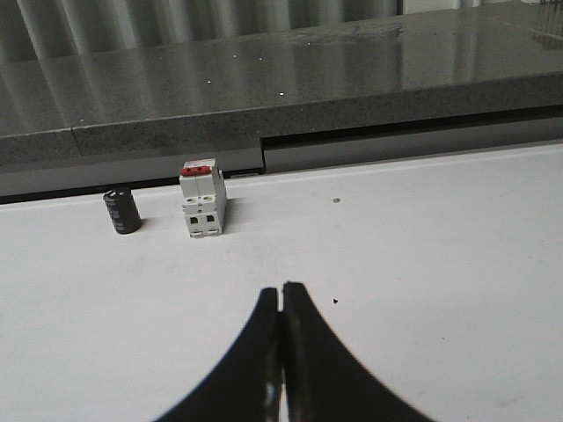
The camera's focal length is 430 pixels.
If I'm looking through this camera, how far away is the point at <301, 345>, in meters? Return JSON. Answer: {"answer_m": 0.083}
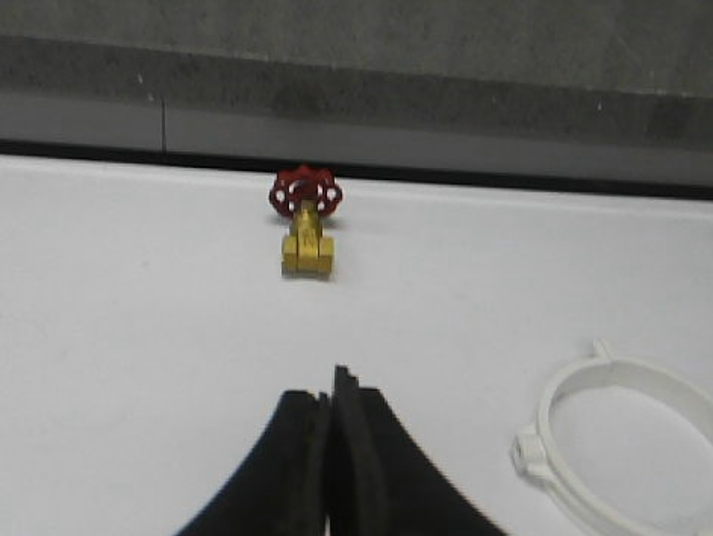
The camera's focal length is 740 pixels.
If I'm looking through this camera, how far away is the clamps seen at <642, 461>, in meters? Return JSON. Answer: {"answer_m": 0.419}
